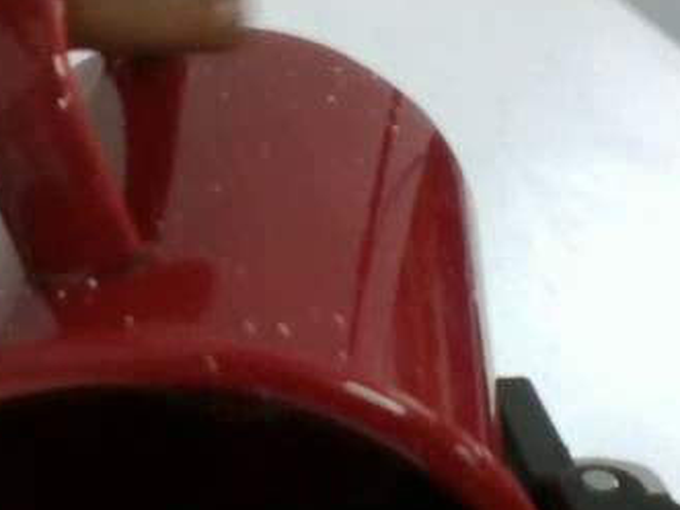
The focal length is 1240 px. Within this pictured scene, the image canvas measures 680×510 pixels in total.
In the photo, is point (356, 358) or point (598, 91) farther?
point (598, 91)

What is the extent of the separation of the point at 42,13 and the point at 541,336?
30.9 cm

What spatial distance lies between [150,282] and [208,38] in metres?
0.032

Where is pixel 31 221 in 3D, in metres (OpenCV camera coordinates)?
(-0.033, -0.004, 0.132)

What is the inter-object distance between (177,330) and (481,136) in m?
0.351

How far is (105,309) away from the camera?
0.418 ft

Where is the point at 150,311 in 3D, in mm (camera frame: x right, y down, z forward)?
(-20, 6, 127)

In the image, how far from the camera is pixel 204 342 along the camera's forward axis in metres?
0.122

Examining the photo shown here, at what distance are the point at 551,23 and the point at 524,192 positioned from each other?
0.112 m

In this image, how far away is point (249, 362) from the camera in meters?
0.122

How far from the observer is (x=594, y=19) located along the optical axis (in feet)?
1.840

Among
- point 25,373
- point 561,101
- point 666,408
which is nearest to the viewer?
point 25,373

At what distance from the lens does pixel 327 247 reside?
145mm

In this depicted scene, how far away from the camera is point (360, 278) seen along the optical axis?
14.3 cm

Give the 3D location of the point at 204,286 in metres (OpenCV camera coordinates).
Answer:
(-0.014, 0.003, 0.132)

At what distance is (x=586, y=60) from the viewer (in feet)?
1.762

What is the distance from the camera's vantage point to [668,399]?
431 millimetres

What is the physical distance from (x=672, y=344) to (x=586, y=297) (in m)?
0.037

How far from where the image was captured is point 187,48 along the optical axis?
0.485 feet

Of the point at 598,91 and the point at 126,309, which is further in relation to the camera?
the point at 598,91

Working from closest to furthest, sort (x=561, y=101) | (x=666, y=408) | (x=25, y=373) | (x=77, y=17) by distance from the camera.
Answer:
(x=25, y=373), (x=77, y=17), (x=666, y=408), (x=561, y=101)

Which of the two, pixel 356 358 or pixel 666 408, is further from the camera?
pixel 666 408
